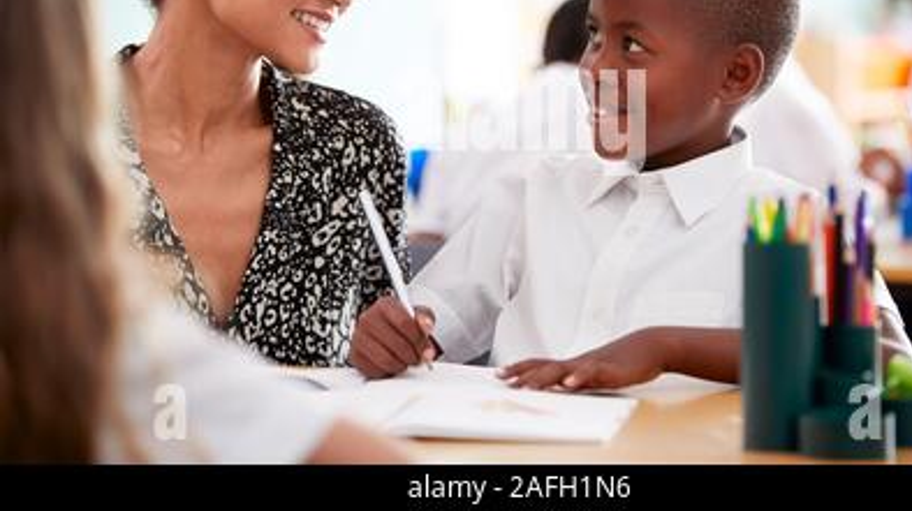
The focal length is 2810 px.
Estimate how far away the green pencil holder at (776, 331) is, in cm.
169.2
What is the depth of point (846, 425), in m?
1.68
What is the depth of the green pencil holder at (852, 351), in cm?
170.9
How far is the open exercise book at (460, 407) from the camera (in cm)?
177.9
